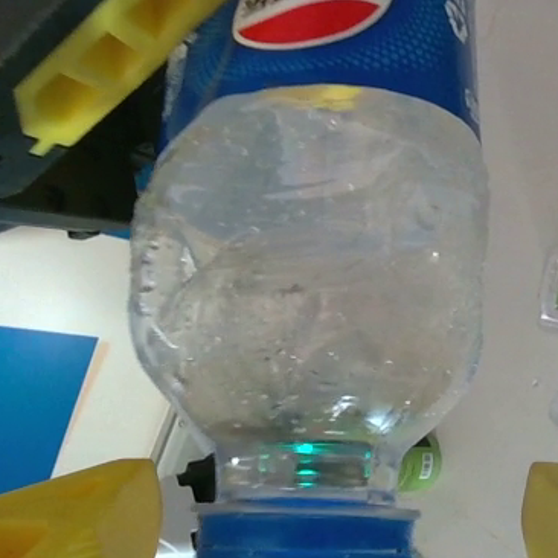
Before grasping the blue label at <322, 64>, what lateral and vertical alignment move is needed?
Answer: Left: 0.3 cm; up: 6.1 cm.
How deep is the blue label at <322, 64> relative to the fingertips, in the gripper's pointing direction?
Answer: Approximately 2.0 cm.
